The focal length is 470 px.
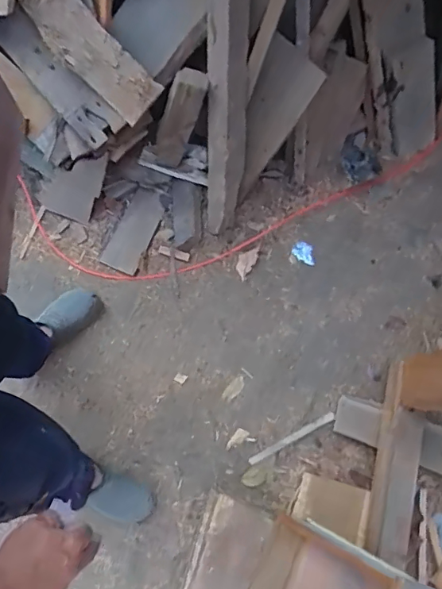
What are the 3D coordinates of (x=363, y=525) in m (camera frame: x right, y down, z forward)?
(0.359, 0.584, 1.178)

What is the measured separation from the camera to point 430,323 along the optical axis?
1.348m

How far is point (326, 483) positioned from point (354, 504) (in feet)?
0.279

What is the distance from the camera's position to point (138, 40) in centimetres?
145.4

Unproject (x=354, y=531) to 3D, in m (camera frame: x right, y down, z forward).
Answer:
(0.334, 0.595, 1.173)

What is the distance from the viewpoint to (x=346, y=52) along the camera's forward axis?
1293 millimetres

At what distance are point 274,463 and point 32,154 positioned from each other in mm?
1115

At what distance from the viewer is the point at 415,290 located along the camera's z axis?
1385mm

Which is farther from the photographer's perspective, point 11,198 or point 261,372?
point 261,372

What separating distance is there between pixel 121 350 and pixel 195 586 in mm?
620

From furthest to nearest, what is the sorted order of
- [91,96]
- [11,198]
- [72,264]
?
[72,264], [91,96], [11,198]

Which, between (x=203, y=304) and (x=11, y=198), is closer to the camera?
(x=11, y=198)

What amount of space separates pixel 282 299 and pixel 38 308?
2.255ft

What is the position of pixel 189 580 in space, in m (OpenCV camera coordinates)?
(-0.077, 0.703, 1.148)

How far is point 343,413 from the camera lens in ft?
4.093

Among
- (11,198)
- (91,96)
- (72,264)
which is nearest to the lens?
(11,198)

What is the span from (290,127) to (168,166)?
37.2cm

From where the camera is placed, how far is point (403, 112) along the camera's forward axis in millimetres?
1346

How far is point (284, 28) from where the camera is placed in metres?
1.192

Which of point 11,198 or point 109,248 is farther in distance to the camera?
point 109,248

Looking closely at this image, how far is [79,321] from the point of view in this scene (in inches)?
51.69

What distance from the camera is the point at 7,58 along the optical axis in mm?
1266

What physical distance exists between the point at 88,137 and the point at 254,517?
104.5 cm
